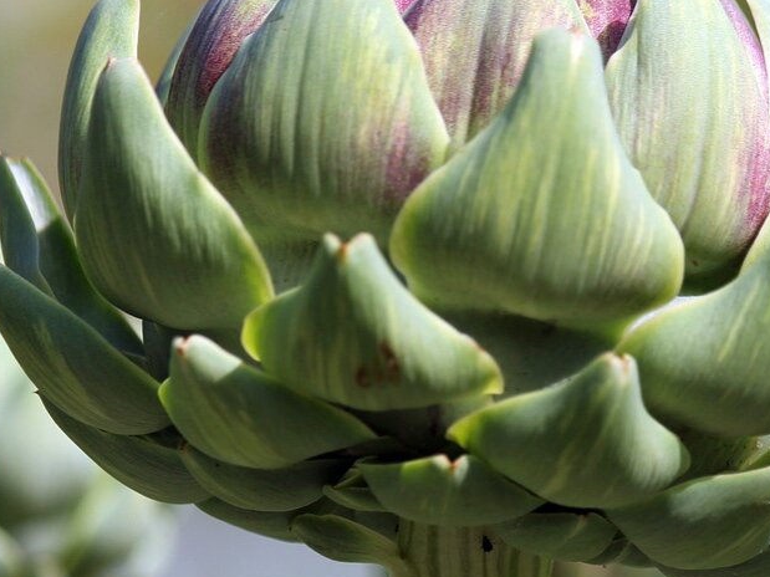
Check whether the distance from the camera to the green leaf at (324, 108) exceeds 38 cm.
no
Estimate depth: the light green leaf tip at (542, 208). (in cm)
26.6 cm
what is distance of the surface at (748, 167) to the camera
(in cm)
28.2 cm
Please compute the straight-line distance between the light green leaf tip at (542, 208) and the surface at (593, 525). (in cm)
3.8 cm
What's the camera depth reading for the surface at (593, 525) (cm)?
28.2 cm
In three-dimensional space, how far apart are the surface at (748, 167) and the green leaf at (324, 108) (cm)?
4.7 cm
